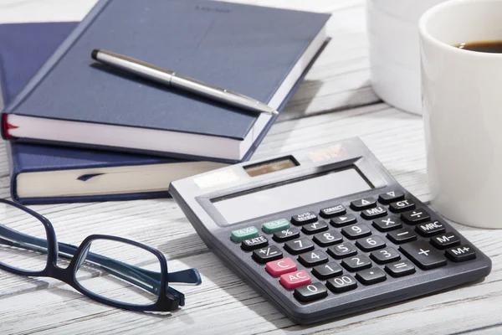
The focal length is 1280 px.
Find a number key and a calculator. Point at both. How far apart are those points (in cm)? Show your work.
Number key: pixel (310, 292), depth ≈ 59.5 cm
Calculator: pixel (327, 231), depth ≈ 63.7 cm
Difference in the image plane ≈ 2.8 cm
Depth difference = 63.7 - 59.5 = 4.2 cm
Straight-line distance = √(difference in the image plane² + depth difference²) = √(2.8² + 4.2²) = 5.0 cm
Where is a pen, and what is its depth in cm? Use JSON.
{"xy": [180, 82], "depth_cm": 74.2}
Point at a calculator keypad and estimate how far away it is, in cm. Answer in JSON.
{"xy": [351, 246], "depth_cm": 62.3}
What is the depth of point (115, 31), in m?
0.807
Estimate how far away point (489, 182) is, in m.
0.639
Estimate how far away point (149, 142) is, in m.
0.714
